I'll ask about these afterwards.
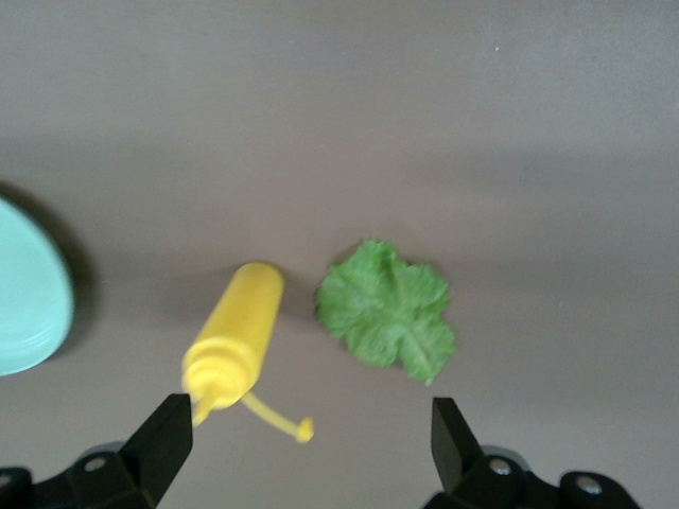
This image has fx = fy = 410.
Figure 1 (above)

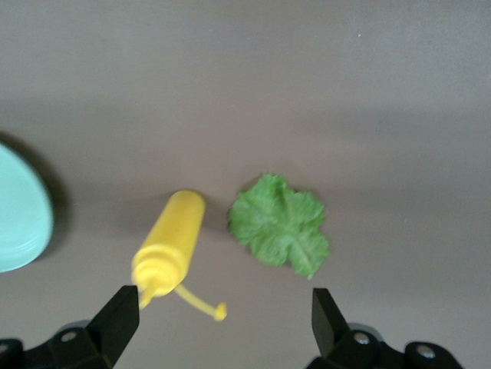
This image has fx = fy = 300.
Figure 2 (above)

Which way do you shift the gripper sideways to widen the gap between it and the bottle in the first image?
right
